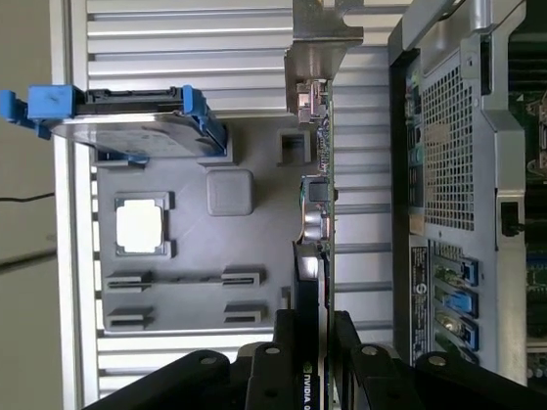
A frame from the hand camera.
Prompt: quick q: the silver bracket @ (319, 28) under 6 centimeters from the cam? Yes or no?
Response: No

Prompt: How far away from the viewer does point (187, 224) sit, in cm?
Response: 38.2 centimeters

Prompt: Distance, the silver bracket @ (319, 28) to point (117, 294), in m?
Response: 0.336 meters

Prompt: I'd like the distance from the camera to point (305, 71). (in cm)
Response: 15.9 centimeters

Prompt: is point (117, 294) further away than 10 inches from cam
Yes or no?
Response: Yes

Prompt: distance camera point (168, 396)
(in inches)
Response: 3.6 inches

